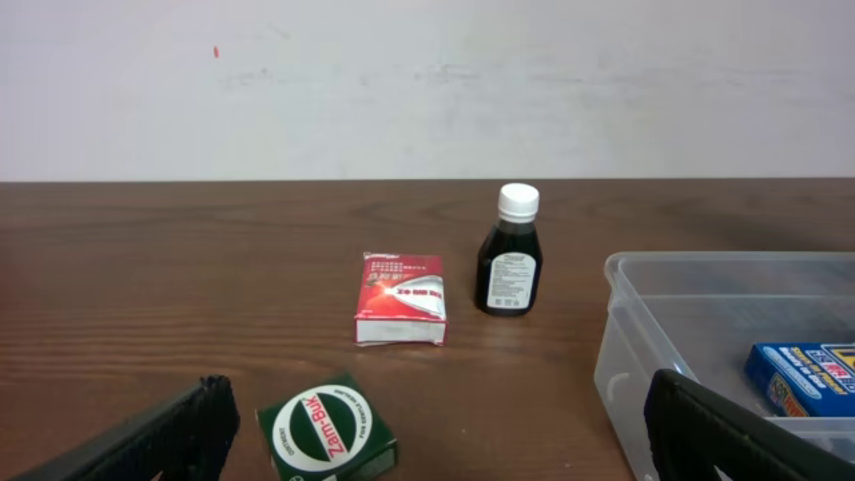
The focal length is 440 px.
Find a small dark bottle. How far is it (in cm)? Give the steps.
Location: (509, 254)
Endpoints: (503, 316), (518, 183)
Apparent size = sqrt((518 - 503)**2 + (316 - 183)**2) = 134 px
Actual size ~ 11.4 cm
Distance from the camera = focal length * actual size / apparent size = 440 * 11.4 / 134 = 37.4 cm
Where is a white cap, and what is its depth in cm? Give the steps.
Location: (517, 194)
Endpoints: (498, 203), (537, 203)
Apparent size = 537 - 498 = 39 px
Actual size ~ 2.9 cm
Distance from the camera = focal length * actual size / apparent size = 440 * 2.9 / 39 = 32.7 cm
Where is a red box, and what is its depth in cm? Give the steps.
Location: (402, 294)
Endpoints: (360, 298), (444, 302)
Apparent size = sqrt((444 - 360)**2 + (302 - 298)**2) = 84 px
Actual size ~ 6.5 cm
Distance from the camera = focal length * actual size / apparent size = 440 * 6.5 / 84 = 34.0 cm
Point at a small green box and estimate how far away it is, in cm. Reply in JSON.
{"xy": [330, 440], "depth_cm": 23.9}
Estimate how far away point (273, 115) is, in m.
0.55
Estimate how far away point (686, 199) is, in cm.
59.6
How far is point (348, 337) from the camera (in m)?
0.34
